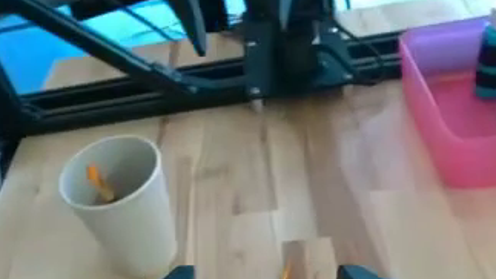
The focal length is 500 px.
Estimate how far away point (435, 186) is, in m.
0.459
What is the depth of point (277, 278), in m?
0.421
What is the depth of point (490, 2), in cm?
65.4
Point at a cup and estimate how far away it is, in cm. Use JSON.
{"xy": [131, 223], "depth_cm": 38.3}
